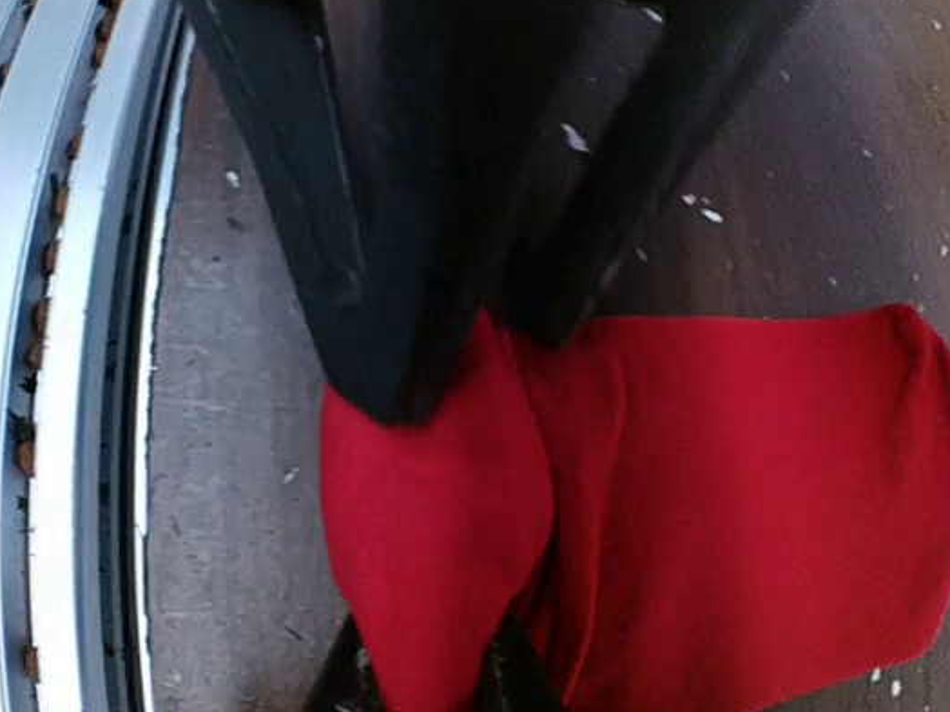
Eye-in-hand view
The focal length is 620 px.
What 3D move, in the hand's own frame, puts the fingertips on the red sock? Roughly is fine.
56 mm to the right / 6 mm up / 17 mm forward
